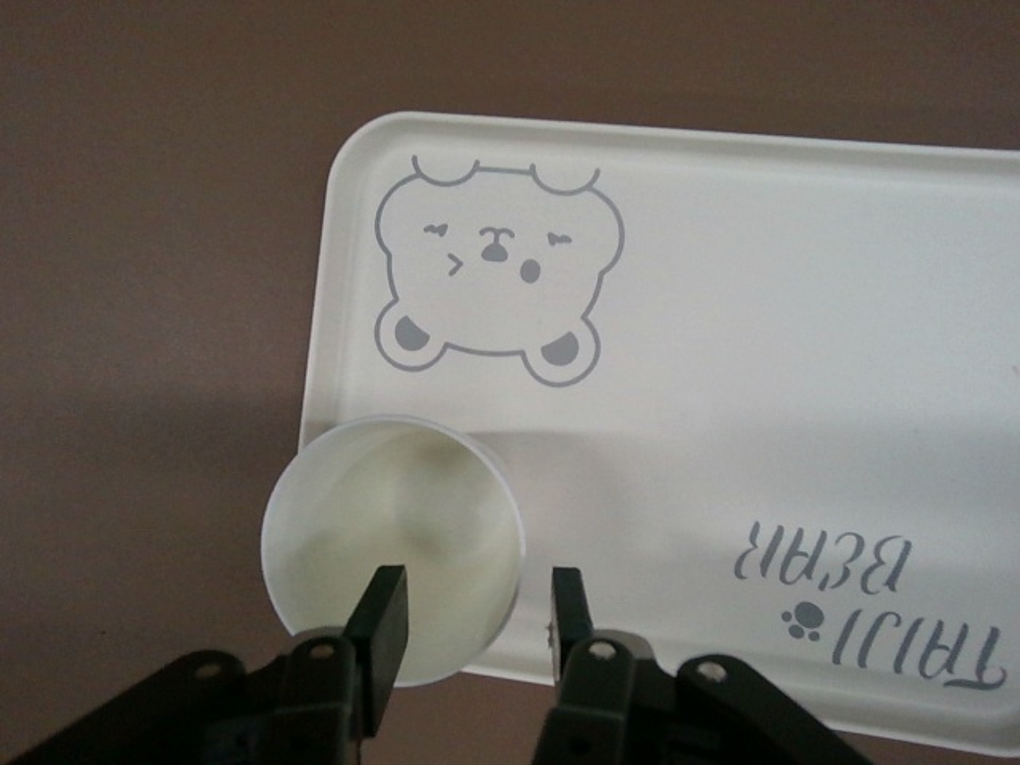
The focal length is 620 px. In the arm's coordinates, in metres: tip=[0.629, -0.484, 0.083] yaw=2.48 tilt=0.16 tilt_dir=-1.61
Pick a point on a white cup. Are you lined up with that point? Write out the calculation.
White cup: pixel (394, 542)
Where the gripper would land: (492, 588)
Error right in the image ≈ -0.045 m
Error up in the image ≈ 0.006 m
Image right, in the arm's axes = (cos(yaw), sin(yaw)) = (cos(2.48), sin(2.48)) = (-0.789, 0.614)
Image up, in the arm's axes = (-sin(yaw), cos(yaw)) = (-0.614, -0.789)
Move = error right * image right + error up * image up = -0.045 * (-0.789, 0.614) + 0.006 * (-0.614, -0.789) = (0.032, -0.032) m
Target = tip + move = (0.629, -0.484) + (0.032, -0.032) = (0.661, -0.516) m
Length of the move = sqrt(0.032^2 + (-0.032)^2) = 0.045 m
Lined up (within 0.02 m)? 0.045 >= 0.02, so no
